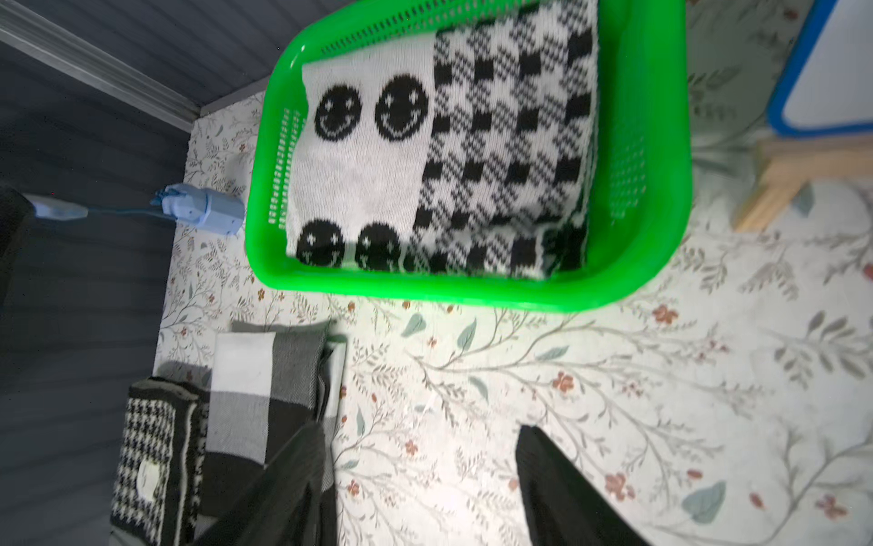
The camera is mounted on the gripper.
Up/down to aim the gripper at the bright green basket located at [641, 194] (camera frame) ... up
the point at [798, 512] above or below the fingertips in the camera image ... below
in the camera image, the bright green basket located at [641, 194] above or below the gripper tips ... above
